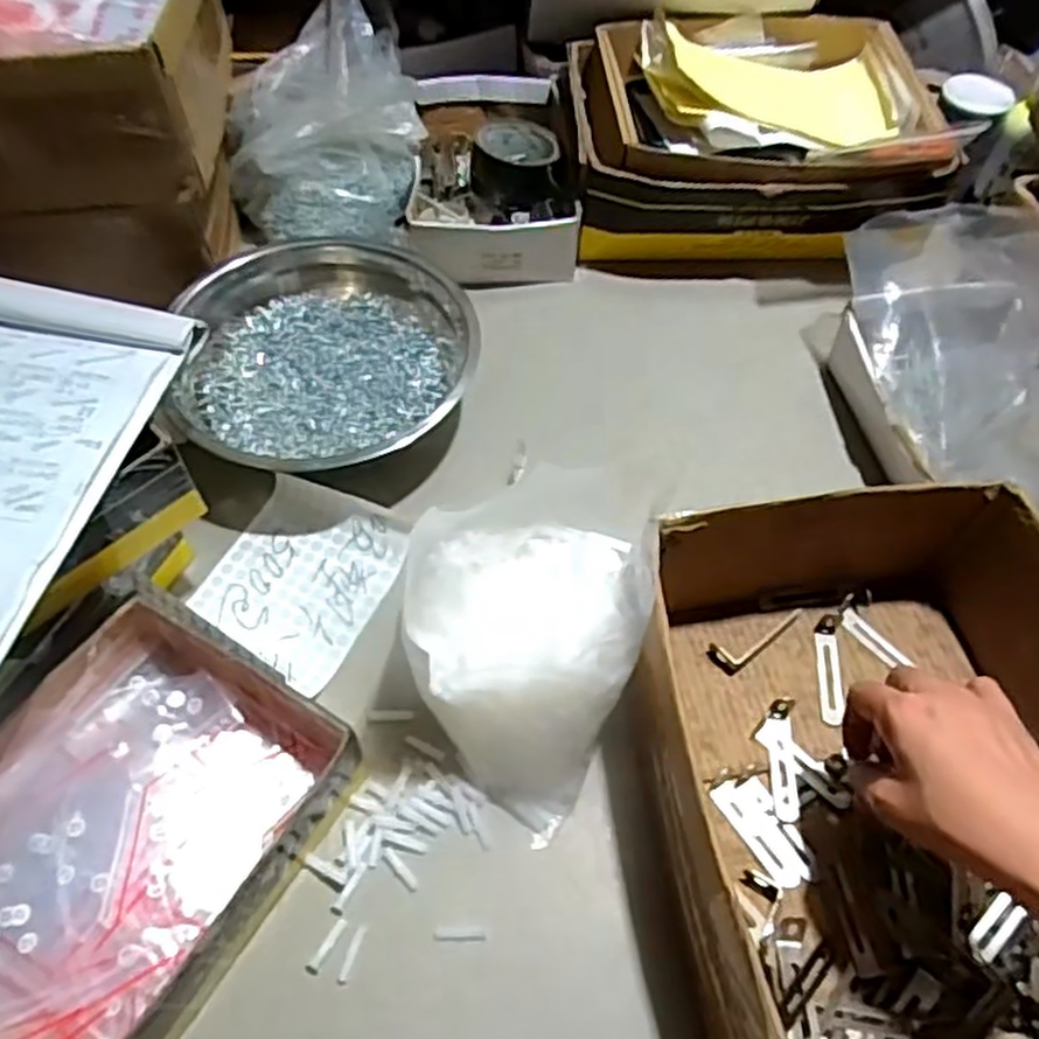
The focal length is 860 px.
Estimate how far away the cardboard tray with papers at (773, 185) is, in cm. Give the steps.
Edge pixels: (578, 148), (966, 141)
Actual span ≈ 38.8 cm
Span in the image = sqrt((966 - 578)^2 + (148 - 141)^2) = 388 px
Distance from the camera = focal length * actual span / span in the image = 860 * 38.8 / 388 = 86.0 cm
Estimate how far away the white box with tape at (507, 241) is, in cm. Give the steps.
Edge pixels: (490, 74), (490, 287)
Actual span ≈ 21.5 cm
Span in the image = 287 - 74 = 213 px
Distance from the camera = focal length * actual span / span in the image = 860 * 21.5 / 213 = 86.8 cm
